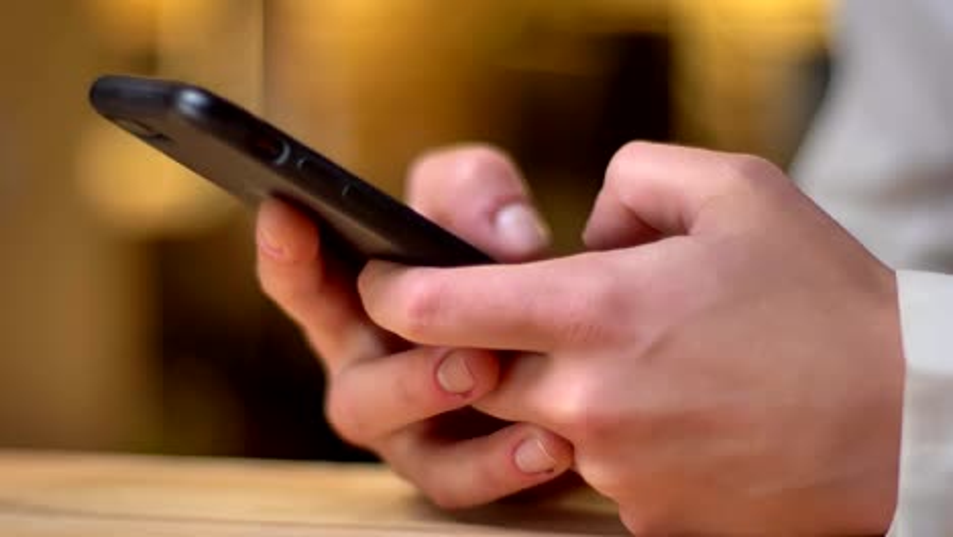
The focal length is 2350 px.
How far apart, point to point, are the point at [353, 391] and the black smartphone at [277, 169]? Answer in a sentence.
=> In the real scene, the point at [353, 391] and the black smartphone at [277, 169] are separated by 137 mm, point to point.
So how far away from us is the black smartphone at [277, 169] in this picture? Answer in a sentence.
=> Relative to the camera, the black smartphone at [277, 169] sits at a depth of 571 mm.
For this image, is the point at [442, 283] less than 300 mm away from the camera?
=> No
